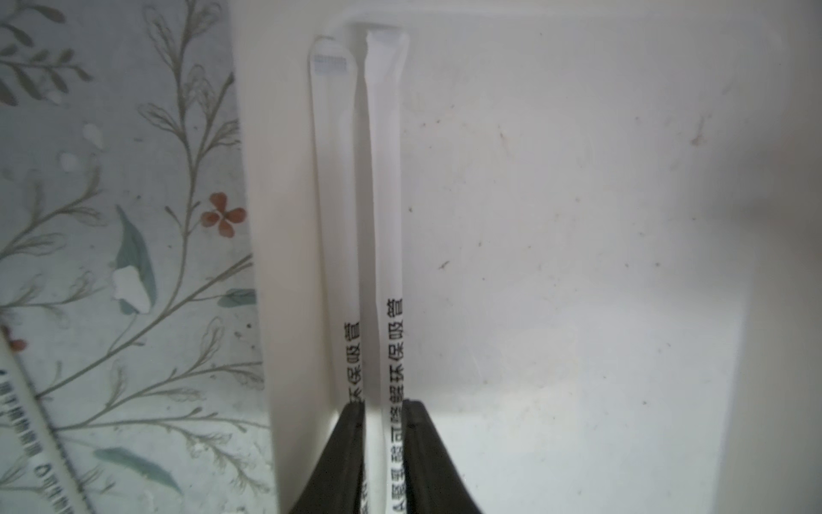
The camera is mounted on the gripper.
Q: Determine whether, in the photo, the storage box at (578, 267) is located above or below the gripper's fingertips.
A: above
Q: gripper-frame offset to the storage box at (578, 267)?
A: right 2.6 in / up 1.5 in / forward 1.1 in
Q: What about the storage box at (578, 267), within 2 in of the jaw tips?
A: no
